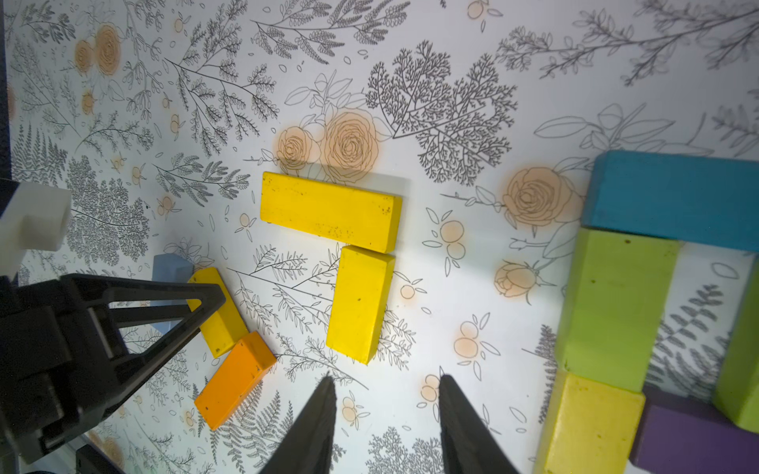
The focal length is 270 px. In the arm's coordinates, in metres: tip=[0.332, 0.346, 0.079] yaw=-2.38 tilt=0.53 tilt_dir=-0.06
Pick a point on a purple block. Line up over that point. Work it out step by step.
Purple block: pixel (689, 440)
Where the gripper would land: (425, 323)
Gap right in the picture ≈ 0.109 m
Gap up in the picture ≈ -0.024 m
Picture right, in the arm's axes = (cos(yaw), sin(yaw)) = (cos(-2.38), sin(-2.38)) = (-0.724, -0.690)
Picture up, in the arm's axes = (-sin(yaw), cos(yaw)) = (0.690, -0.724)
Move = gap right · picture right + gap up · picture up = 0.109 · (-0.724, -0.690) + (-0.024) · (0.690, -0.724) = (-0.095, -0.058) m
New position = tip + move = (0.332, 0.346) + (-0.095, -0.058) = (0.237, 0.288) m
Distance to move = √((-0.095)² + (-0.058)²) = 0.111 m
Lined up before the move (within 0.02 m)? 0.111 ≥ 0.02, so no
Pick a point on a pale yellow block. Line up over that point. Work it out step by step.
Pale yellow block: pixel (594, 412)
Where the gripper would land: (425, 323)
Gap right in the picture ≈ 0.078 m
Gap up in the picture ≈ -0.020 m
Picture right, in the arm's axes = (cos(yaw), sin(yaw)) = (cos(-2.38), sin(-2.38)) = (-0.724, -0.690)
Picture up, in the arm's axes = (-sin(yaw), cos(yaw)) = (0.690, -0.724)
Move = gap right · picture right + gap up · picture up = 0.078 · (-0.724, -0.690) + (-0.020) · (0.690, -0.724) = (-0.070, -0.039) m
New position = tip + move = (0.332, 0.346) + (-0.070, -0.039) = (0.262, 0.307) m
Distance to move = √((-0.070)² + (-0.039)²) = 0.080 m
Lined up before the move (within 0.02 m)? 0.080 ≥ 0.02, so no
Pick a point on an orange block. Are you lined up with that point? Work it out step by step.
Orange block: pixel (251, 359)
Where the gripper would land: (425, 323)
Gap right in the picture ≈ -0.123 m
Gap up in the picture ≈ -0.039 m
Picture right, in the arm's axes = (cos(yaw), sin(yaw)) = (cos(-2.38), sin(-2.38)) = (-0.724, -0.690)
Picture up, in the arm's axes = (-sin(yaw), cos(yaw)) = (0.690, -0.724)
Move = gap right · picture right + gap up · picture up = -0.123 · (-0.724, -0.690) + (-0.039) · (0.690, -0.724) = (0.062, 0.113) m
New position = tip + move = (0.332, 0.346) + (0.062, 0.113) = (0.394, 0.459) m
Distance to move = √(0.062² + 0.113²) = 0.129 m
Lined up (within 0.02 m)? 0.129 ≥ 0.02, so no
